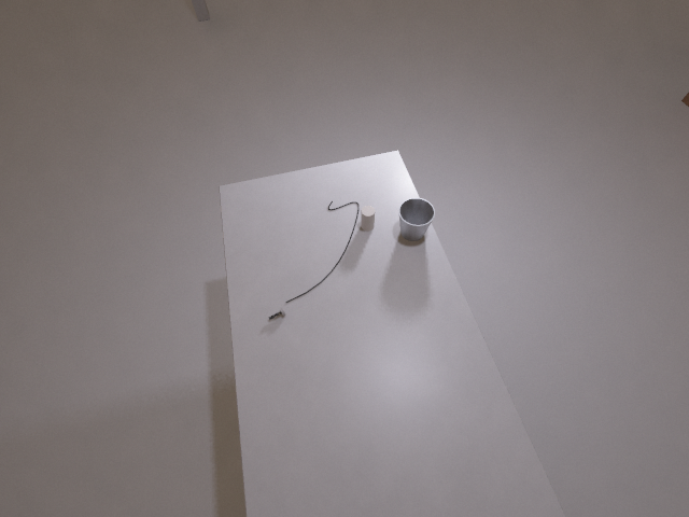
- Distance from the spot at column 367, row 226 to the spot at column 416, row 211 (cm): 12.5
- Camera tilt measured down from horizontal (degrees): 59
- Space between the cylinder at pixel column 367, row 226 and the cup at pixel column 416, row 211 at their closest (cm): 5.8
